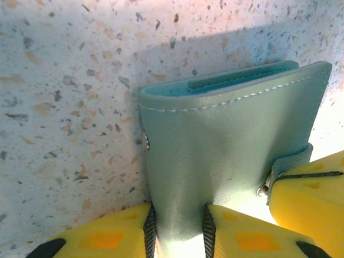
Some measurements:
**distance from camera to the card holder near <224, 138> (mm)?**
74

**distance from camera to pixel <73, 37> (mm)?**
58

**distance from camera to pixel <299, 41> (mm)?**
104

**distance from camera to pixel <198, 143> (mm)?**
71

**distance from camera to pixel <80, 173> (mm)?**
71

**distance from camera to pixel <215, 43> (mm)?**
80

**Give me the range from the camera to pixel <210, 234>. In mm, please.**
75

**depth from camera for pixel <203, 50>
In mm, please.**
79

